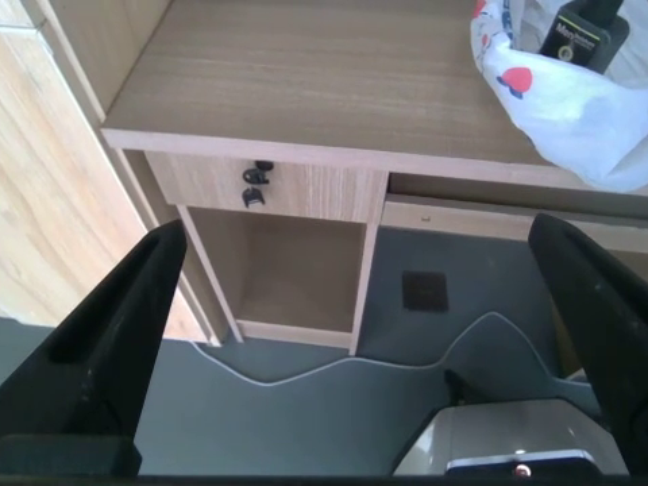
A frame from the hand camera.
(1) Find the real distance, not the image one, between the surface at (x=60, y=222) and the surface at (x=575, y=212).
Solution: 70.6cm.
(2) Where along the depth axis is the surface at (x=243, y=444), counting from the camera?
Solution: 95.3cm.
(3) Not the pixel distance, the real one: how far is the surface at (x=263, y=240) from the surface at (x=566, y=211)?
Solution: 68.8cm.
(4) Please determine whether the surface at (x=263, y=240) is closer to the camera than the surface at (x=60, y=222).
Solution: No.
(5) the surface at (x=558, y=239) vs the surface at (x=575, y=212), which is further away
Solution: The surface at (x=575, y=212).
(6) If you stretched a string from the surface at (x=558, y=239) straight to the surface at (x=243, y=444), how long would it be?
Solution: 97.2cm.
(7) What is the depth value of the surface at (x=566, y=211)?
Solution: 56.4cm.
